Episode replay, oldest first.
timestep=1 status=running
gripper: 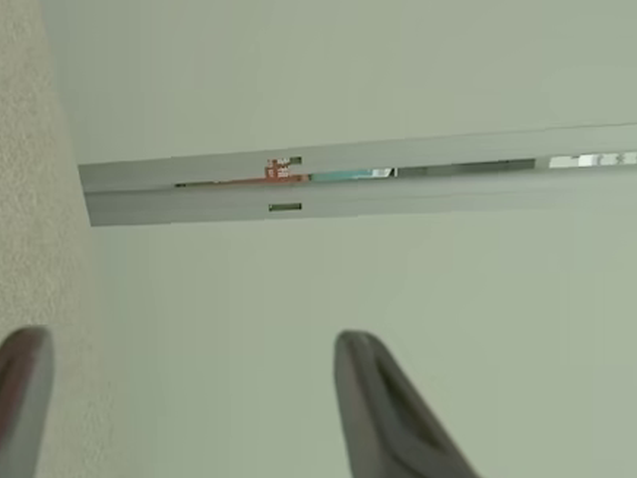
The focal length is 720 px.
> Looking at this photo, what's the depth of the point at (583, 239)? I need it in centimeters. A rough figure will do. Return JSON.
{"result_cm": 82}
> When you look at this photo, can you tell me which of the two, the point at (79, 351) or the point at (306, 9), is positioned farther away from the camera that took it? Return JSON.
{"result": "point at (306, 9)"}
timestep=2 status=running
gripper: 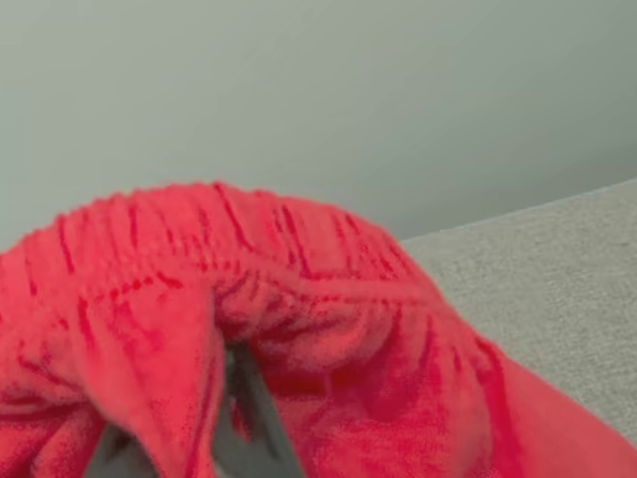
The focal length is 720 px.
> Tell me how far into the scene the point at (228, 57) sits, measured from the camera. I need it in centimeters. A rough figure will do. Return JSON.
{"result_cm": 56}
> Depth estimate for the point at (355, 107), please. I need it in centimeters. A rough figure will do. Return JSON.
{"result_cm": 61}
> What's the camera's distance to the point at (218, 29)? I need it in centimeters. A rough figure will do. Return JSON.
{"result_cm": 55}
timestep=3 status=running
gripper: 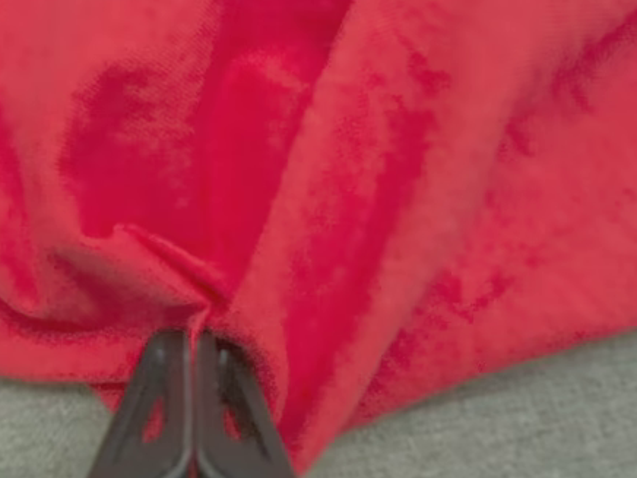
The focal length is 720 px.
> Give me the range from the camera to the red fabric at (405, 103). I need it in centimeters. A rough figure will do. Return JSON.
{"result_cm": 11}
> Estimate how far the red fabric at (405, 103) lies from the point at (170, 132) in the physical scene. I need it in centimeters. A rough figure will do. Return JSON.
{"result_cm": 3}
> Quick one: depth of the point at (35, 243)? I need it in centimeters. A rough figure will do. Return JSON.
{"result_cm": 10}
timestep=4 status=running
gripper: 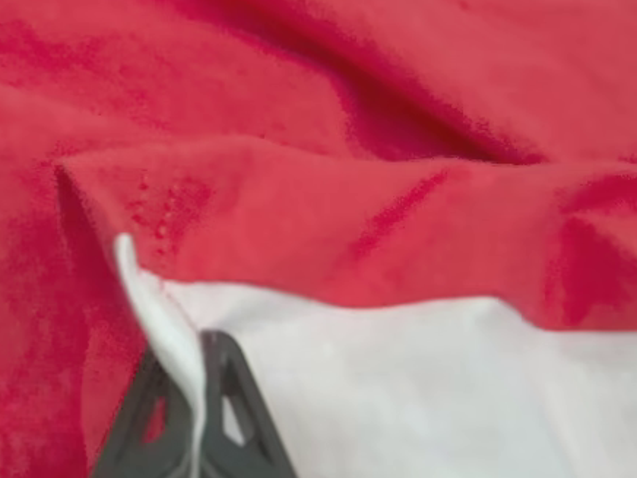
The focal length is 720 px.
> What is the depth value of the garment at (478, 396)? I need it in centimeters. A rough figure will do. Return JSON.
{"result_cm": 13}
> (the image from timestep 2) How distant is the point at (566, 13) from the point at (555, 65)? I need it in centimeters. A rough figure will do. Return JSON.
{"result_cm": 4}
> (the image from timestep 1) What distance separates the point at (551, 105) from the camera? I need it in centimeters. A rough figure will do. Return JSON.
{"result_cm": 74}
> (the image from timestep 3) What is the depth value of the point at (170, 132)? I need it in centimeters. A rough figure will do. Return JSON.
{"result_cm": 10}
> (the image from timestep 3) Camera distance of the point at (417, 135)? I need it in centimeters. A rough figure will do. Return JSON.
{"result_cm": 11}
